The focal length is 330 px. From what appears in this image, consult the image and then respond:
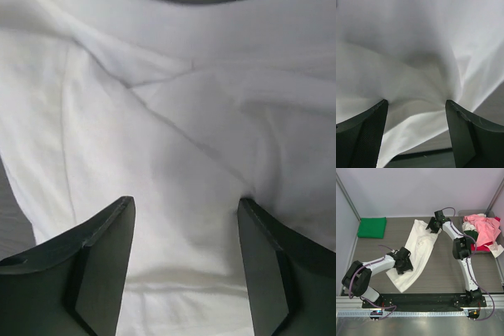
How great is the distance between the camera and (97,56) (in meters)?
0.171

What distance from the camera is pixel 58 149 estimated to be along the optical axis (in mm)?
207

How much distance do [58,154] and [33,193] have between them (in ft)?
0.136

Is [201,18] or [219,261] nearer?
[201,18]

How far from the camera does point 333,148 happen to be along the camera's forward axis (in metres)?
0.119

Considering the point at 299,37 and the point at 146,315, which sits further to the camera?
the point at 146,315

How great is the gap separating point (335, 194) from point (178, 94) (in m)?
0.080

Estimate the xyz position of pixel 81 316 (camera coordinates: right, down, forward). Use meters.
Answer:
(-0.021, 0.036, 0.082)

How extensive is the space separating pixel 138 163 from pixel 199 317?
92mm

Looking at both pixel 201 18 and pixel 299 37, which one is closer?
pixel 299 37

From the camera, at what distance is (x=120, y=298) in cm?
12.5

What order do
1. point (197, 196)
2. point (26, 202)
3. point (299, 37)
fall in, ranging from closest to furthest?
point (299, 37) → point (197, 196) → point (26, 202)

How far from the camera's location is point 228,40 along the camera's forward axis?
0.130 m

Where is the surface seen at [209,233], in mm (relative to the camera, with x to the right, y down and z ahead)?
(21, 33, 163)

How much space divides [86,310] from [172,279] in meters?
0.105

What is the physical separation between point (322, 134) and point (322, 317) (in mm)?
81

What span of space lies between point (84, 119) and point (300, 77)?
0.382 feet

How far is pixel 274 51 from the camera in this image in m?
0.121

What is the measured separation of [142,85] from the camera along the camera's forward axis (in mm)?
162

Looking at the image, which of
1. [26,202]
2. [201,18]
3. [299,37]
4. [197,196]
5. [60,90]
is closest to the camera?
[299,37]

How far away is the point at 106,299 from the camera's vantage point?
0.341 ft

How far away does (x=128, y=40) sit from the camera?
0.157 meters

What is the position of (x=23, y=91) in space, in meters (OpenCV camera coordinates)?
(-0.087, -0.046, 0.201)
